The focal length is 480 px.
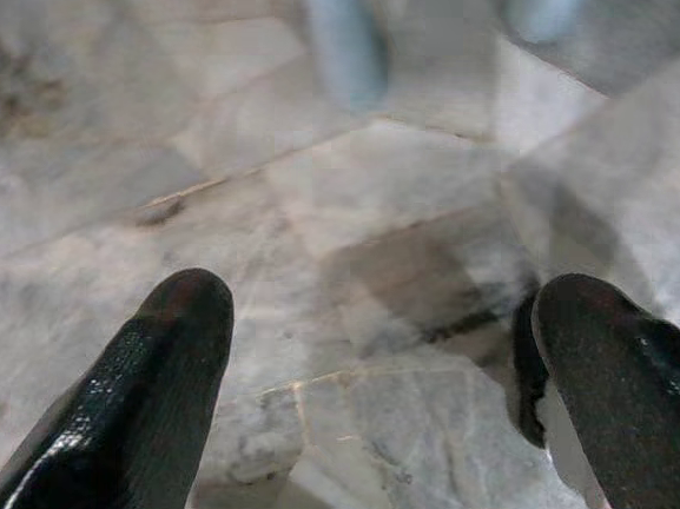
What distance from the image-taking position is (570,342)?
0.285 ft

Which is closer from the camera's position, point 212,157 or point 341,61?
point 341,61

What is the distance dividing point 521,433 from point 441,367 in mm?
134

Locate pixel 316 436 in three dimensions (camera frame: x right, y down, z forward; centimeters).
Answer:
(-3.3, 25.9, 67.9)

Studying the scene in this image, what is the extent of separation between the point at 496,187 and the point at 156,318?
0.625 metres

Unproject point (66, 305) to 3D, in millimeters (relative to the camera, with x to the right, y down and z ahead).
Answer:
(-434, 82, 772)

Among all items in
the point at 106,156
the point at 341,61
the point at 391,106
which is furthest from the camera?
the point at 106,156

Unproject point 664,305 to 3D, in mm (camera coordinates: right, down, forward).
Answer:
(418, 66, 604)

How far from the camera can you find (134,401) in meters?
0.061

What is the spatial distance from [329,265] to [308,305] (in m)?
0.065

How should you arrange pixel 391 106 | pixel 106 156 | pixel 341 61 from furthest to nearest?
pixel 106 156, pixel 391 106, pixel 341 61

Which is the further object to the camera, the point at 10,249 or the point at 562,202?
the point at 10,249

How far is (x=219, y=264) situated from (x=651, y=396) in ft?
2.253

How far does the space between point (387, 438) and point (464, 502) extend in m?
0.132

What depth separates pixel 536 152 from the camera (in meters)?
0.636

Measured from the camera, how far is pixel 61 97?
84.8 cm

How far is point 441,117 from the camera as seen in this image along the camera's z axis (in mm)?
659

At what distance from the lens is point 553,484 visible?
614 millimetres

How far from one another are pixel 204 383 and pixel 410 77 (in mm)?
654

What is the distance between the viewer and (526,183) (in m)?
0.638

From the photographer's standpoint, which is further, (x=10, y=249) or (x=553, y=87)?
(x=10, y=249)

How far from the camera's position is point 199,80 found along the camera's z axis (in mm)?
787

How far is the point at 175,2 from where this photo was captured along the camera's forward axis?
826 mm
